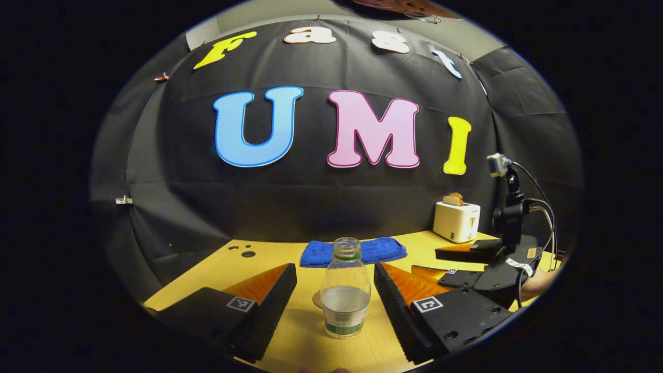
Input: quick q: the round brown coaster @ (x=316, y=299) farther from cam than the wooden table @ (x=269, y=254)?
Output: No
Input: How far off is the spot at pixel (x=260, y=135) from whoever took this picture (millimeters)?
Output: Somewhere near 479 mm.
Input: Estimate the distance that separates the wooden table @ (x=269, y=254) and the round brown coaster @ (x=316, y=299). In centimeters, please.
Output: Best guess: 28.8 cm.
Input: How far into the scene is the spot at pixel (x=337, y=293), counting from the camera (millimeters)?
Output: It's 153 mm away.
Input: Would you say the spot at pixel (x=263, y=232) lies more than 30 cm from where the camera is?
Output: Yes
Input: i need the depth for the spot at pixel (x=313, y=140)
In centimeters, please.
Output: About 50.8 cm.
